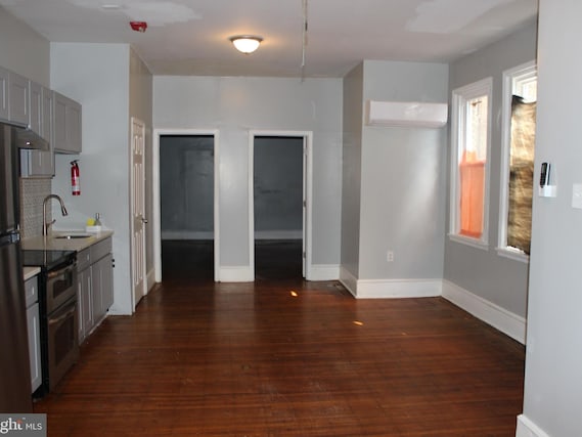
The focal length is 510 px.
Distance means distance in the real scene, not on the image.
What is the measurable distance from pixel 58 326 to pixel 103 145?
2281 millimetres

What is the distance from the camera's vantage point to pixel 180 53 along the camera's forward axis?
5505mm

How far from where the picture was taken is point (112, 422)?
3.03m

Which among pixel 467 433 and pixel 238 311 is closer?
pixel 467 433

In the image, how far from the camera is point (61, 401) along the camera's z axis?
328cm

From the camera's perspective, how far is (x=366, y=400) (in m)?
3.32

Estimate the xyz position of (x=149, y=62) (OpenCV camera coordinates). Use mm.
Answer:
(-1622, -1788, 5961)

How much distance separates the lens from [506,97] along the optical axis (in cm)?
465

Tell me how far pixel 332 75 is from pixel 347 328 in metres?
3.37

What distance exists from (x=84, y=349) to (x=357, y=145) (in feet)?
12.0

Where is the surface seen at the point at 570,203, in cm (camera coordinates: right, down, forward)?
(129, -7, 236)

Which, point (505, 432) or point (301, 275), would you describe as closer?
point (505, 432)

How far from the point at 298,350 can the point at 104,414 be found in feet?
5.36

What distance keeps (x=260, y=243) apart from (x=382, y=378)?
291 inches

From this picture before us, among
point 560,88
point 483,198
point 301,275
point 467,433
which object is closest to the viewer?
point 560,88

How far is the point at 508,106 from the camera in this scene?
4624 millimetres

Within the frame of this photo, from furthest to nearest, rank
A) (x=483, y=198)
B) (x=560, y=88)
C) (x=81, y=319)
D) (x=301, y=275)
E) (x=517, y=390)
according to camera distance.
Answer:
(x=301, y=275) > (x=483, y=198) > (x=81, y=319) > (x=517, y=390) > (x=560, y=88)

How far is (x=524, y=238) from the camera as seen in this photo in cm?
447

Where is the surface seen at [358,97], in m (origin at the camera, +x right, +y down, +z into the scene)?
(0.80, -1.42, 6.06)

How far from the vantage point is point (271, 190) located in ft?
37.0

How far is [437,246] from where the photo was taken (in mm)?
6052

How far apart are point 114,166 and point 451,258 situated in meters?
3.81

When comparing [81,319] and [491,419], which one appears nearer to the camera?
[491,419]
